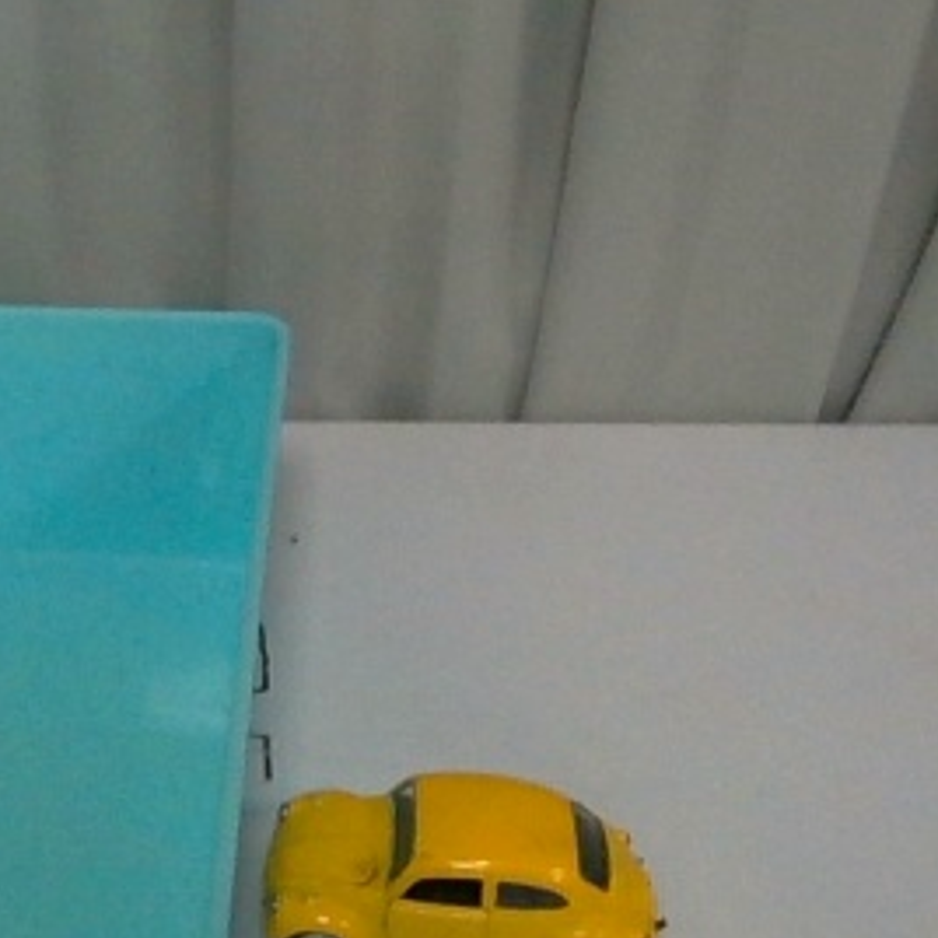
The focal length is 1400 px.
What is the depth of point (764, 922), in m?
0.393
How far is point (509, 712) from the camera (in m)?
0.462
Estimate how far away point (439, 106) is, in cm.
53.0
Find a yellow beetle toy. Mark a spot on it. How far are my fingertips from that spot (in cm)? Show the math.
Where the fingertips would meet: pixel (387, 668), depth ≈ 10.2 cm
Yellow beetle toy: pixel (467, 873), depth ≈ 35.9 cm
Ahead = object depth − fingertip depth = 35.9 − 10.2 = 25.7 cm
Right of the fingertips ≈ 4.3 cm
Down from the fingertips ≈ 10.7 cm
Straight-line distance = √(ahead² + right² + down²) = √(25.7² + 4.3² + 10.7²) = 28.2 cm
